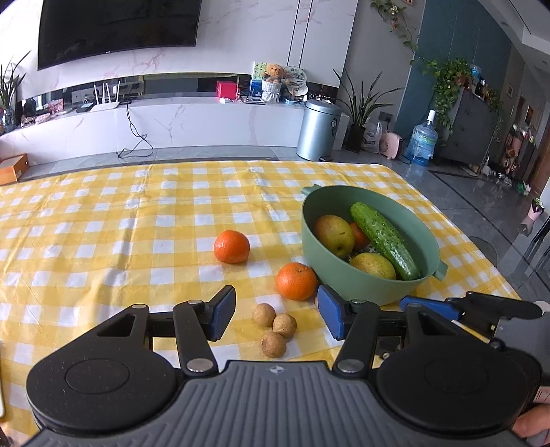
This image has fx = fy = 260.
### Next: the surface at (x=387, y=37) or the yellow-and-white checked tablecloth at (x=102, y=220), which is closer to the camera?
The yellow-and-white checked tablecloth at (x=102, y=220).

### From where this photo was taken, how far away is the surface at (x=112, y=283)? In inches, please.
Around 10.4 inches.

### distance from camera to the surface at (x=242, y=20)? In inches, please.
Around 52.5 inches.

